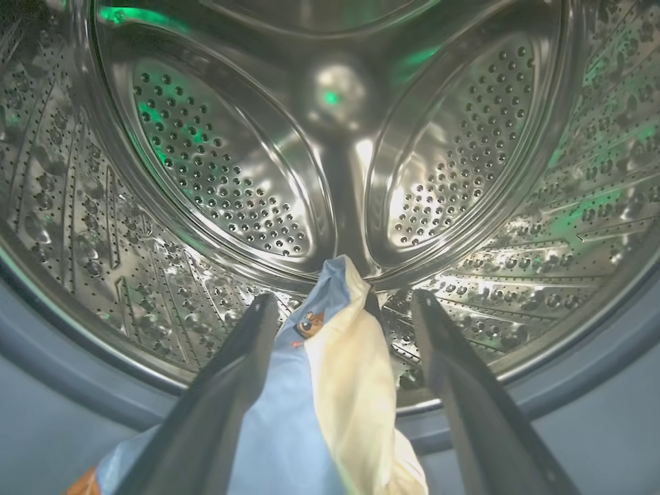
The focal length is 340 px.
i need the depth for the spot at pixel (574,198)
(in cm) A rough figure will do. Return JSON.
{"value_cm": 31}

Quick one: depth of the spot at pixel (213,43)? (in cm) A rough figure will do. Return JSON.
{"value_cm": 35}

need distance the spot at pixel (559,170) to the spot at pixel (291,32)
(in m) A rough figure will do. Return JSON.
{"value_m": 0.30}

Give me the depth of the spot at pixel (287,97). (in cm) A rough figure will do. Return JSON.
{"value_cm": 37}

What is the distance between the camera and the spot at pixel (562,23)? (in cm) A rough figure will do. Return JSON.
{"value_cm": 31}

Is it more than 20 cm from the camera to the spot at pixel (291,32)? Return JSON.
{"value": true}

